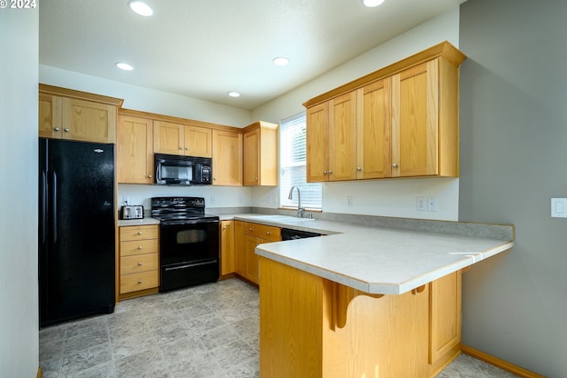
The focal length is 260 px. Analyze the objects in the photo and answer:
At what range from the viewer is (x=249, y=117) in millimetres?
4737

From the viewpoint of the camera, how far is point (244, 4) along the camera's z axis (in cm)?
202

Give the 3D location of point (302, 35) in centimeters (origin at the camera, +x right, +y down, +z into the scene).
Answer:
(18, -143, 242)

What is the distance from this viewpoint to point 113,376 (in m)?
1.74

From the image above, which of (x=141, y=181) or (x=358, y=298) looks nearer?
(x=358, y=298)

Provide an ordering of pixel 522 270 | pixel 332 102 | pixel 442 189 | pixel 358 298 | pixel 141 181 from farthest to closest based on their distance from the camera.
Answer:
1. pixel 141 181
2. pixel 332 102
3. pixel 442 189
4. pixel 522 270
5. pixel 358 298

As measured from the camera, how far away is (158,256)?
316 cm

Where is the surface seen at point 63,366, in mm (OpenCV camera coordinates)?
(-1571, 1264, 1851)

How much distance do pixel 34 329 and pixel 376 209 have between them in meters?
2.75

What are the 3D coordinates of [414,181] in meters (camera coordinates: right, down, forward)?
(1.16, -0.07, 2.28)

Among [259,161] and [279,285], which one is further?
[259,161]

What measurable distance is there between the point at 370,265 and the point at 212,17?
227 centimetres

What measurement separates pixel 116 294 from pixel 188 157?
6.13 ft

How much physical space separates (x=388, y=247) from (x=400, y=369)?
2.30ft

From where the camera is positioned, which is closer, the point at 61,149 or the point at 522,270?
the point at 522,270

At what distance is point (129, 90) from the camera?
3555 mm

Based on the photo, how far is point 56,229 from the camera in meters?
2.39

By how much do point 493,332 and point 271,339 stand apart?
5.40 ft

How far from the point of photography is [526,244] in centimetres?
169

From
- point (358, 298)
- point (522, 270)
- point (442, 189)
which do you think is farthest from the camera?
point (442, 189)

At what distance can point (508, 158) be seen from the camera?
177cm

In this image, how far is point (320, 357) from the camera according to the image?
1.11m

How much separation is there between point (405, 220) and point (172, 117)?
3.17 meters
